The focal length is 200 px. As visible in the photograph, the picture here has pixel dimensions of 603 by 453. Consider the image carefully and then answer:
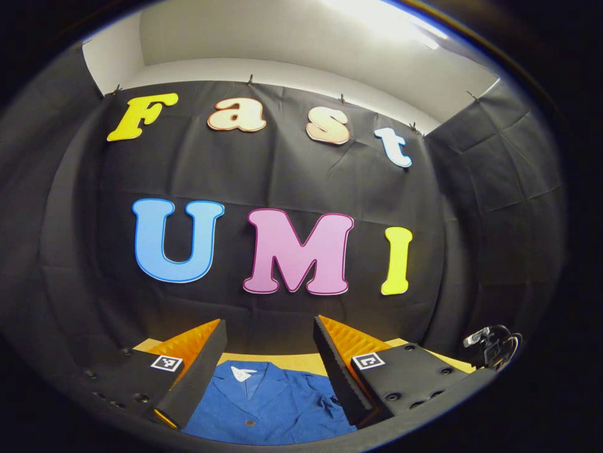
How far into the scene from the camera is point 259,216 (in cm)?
63.4

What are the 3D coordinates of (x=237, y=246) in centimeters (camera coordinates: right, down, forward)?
(-20.5, 7.2, 61.5)

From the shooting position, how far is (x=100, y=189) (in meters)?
0.470

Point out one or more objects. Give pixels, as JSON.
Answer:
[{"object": "garment", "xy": [267, 402]}]

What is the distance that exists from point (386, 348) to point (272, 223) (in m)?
0.577

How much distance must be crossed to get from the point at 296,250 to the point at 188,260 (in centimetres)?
35.8

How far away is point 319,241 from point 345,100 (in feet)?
3.064

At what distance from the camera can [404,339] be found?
71.8 cm

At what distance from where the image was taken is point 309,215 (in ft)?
2.191

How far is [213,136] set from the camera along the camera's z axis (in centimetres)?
63.4

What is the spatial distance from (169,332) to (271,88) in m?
1.303

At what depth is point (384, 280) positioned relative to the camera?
0.700 meters

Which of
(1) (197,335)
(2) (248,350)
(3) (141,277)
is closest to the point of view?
(1) (197,335)

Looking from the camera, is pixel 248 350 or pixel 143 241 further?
pixel 248 350

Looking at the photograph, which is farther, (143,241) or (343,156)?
(343,156)

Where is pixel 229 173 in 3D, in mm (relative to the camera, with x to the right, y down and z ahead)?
(-241, -207, 634)

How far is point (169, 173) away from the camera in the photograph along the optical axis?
1.869ft

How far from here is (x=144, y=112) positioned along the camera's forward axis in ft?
1.742
